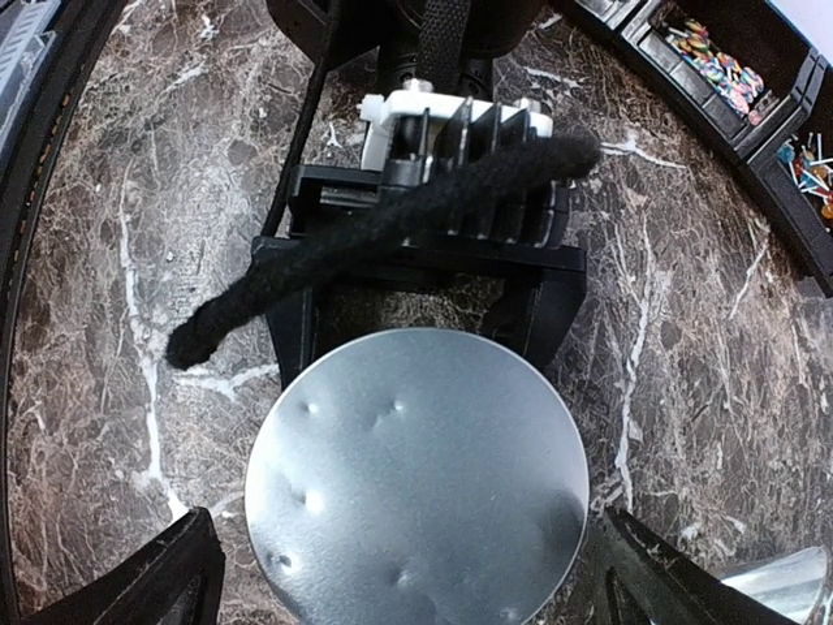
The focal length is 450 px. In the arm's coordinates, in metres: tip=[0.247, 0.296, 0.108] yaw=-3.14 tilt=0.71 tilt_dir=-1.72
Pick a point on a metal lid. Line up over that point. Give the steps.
Metal lid: pixel (418, 488)
Spot straight below the gripper: (405, 539)
Offset right in the image ≈ 0.003 m
Offset up in the image ≈ 0.012 m
Image right, in the arm's axes = (cos(yaw), sin(yaw)) = (cos(-3.14), sin(-3.14)) = (-1.000, -0.002)
Image up, in the arm's axes = (-sin(yaw), cos(yaw)) = (0.002, -1.000)
Move = offset right × image right + offset up × image up = 0.003 × (-1.000, -0.002) + 0.012 × (0.002, -1.000) = (-0.003, -0.012) m
Goal = tip + move = (0.247, 0.296) + (-0.003, -0.012) = (0.244, 0.284) m
Distance to move = √((-0.003)² + (-0.012)²) = 0.012 m
Lined up to begin with (within 0.02 m)? 0.012 < 0.02, so yes
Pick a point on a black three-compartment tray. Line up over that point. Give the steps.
Black three-compartment tray: pixel (695, 103)
Spot straight below the gripper: (405, 539)
Offset right in the image ≈ 0.203 m
Offset up in the image ≈ 0.219 m
Image right, in the arm's axes = (cos(yaw), sin(yaw)) = (cos(-3.14), sin(-3.14)) = (-1.000, -0.002)
Image up, in the arm's axes = (-sin(yaw), cos(yaw)) = (0.002, -1.000)
Move = offset right × image right + offset up × image up = 0.203 × (-1.000, -0.002) + 0.219 × (0.002, -1.000) = (-0.203, -0.219) m
Goal = tip + move = (0.247, 0.296) + (-0.203, -0.219) = (0.044, 0.077) m
Distance to move = √((-0.203)² + (-0.219)²) = 0.299 m
Lined up to begin with (within 0.02 m)? 0.299 ≥ 0.02, so no
